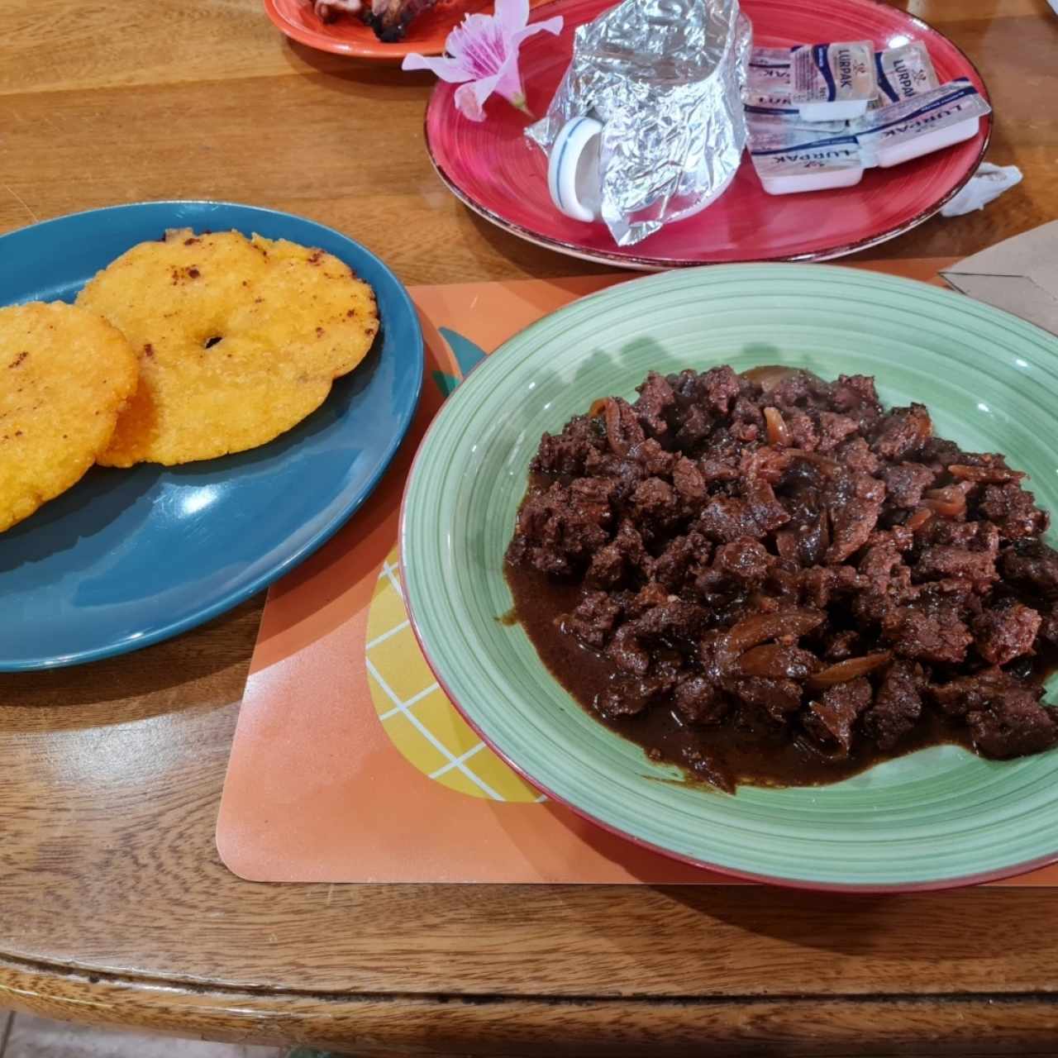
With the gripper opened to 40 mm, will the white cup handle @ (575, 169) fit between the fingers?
Yep
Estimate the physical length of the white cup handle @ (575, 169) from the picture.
42 mm
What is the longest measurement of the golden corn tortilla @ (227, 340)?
125 mm
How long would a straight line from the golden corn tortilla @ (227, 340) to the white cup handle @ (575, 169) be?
157 mm
